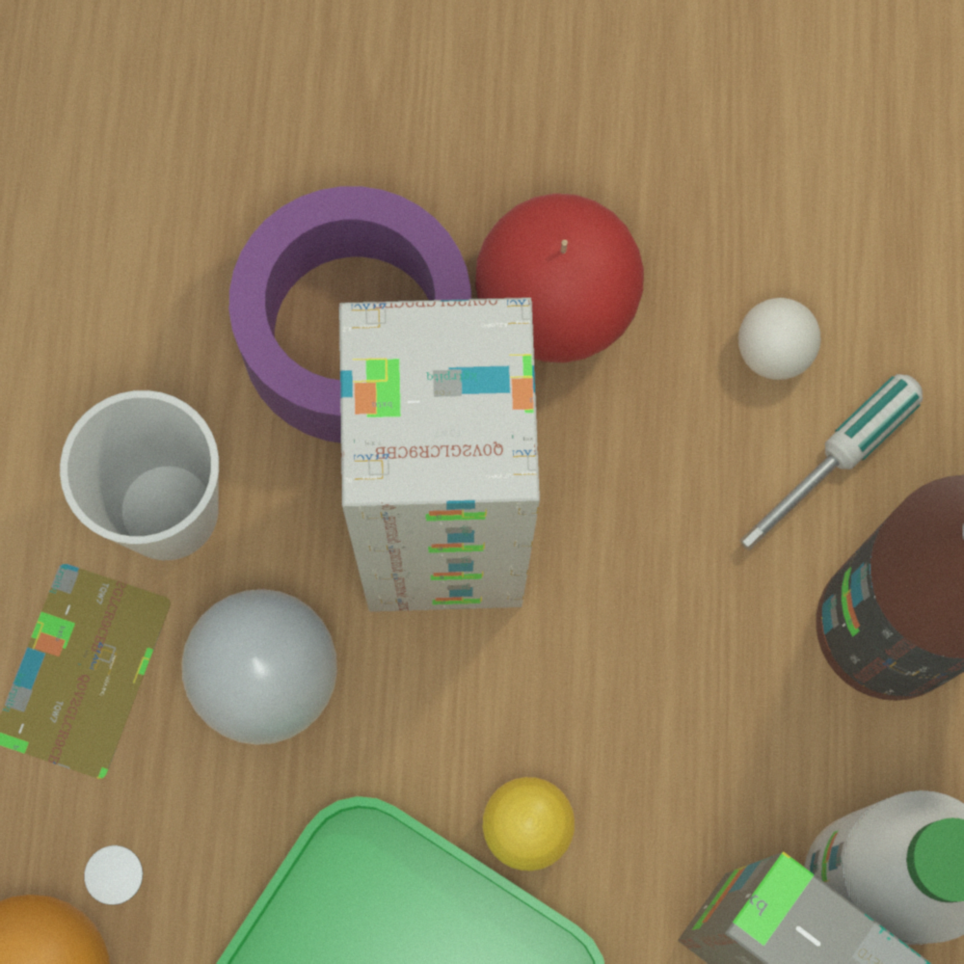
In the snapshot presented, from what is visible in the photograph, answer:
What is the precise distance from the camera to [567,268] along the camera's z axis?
85.7 cm

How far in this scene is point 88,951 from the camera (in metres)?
0.804

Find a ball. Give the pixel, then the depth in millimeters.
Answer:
(259, 666), 817 millimeters

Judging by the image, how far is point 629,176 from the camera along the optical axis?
943 millimetres

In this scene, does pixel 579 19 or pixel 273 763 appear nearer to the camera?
pixel 273 763

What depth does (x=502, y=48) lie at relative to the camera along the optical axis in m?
0.958

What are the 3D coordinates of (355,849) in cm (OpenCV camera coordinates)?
(-5.6, 16.1, 86.1)

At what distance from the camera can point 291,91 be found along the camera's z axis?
95.1 cm

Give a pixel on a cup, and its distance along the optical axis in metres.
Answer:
(144, 474), 0.900 metres

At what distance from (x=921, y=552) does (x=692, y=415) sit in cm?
20.2

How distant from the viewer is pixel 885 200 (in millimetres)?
941

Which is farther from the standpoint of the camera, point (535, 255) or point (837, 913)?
point (535, 255)

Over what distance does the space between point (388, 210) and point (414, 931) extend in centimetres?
31.9

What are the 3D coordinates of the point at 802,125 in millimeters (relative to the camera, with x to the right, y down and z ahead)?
(155, -172, 950)

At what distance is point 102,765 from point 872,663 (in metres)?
0.339

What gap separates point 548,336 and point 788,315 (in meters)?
0.111

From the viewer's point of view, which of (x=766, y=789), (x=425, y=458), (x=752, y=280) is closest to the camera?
(x=425, y=458)

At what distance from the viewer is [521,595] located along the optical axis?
0.862 metres

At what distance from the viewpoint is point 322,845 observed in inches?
33.92
